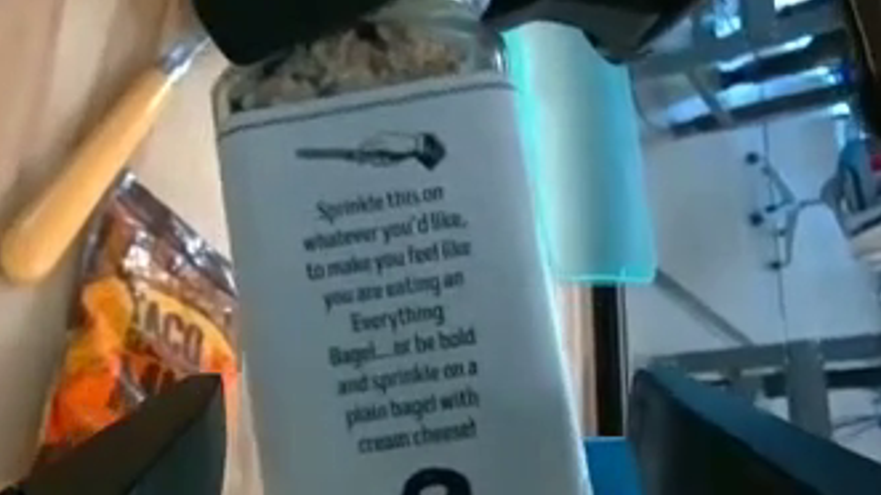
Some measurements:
**Question:** If the taco mix packet at (153, 304) and the jar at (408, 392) were both pushed rightward across the camera's view, which of the taco mix packet at (153, 304) or the jar would be in the lead?
**Answer:** the jar

**Question:** If the box drawn around the jar is expanded until it covers the taco mix packet at (153, 304) too, which vertical edge of the box stays where it was, the right or left one?
**Answer:** right

**Question:** A robot reported the taco mix packet at (153, 304) as the less distant object compared with the jar. Was that report accurate?
**Answer:** no

**Question:** Flicking between left and right images of a stereo camera here, which would appear to jump less: the taco mix packet at (153, 304) or the jar?
**Answer:** the taco mix packet

